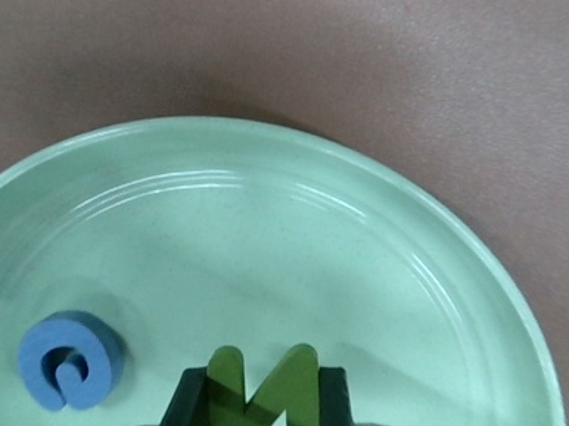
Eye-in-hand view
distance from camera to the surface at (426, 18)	15.7 centimetres
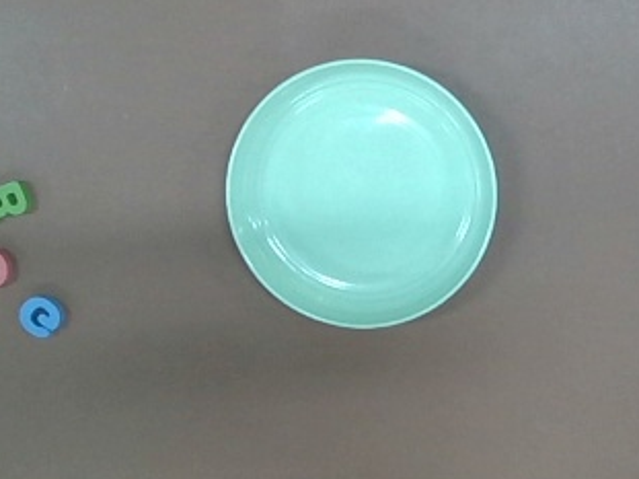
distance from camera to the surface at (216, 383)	65.6 centimetres
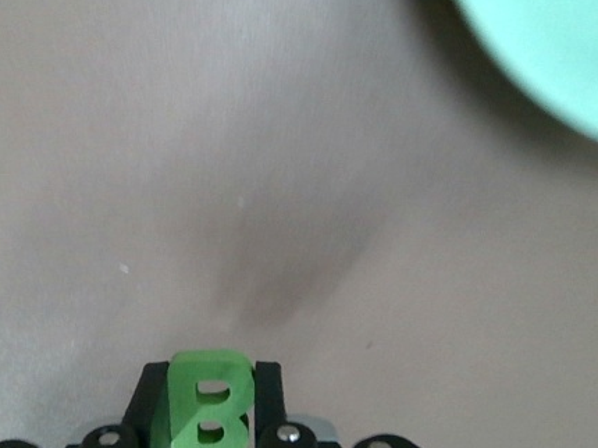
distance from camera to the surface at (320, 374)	21.2 centimetres
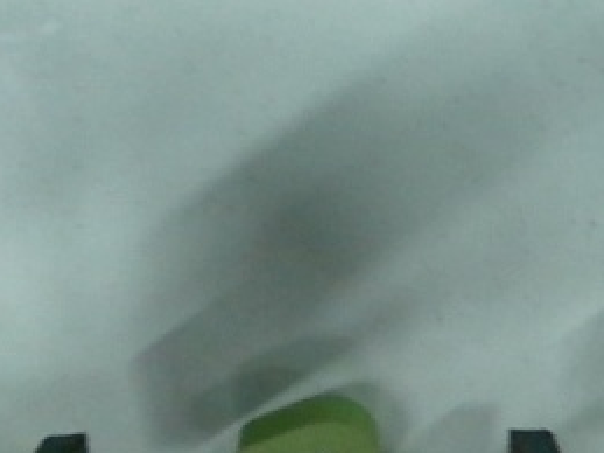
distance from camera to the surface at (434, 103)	14.8 centimetres
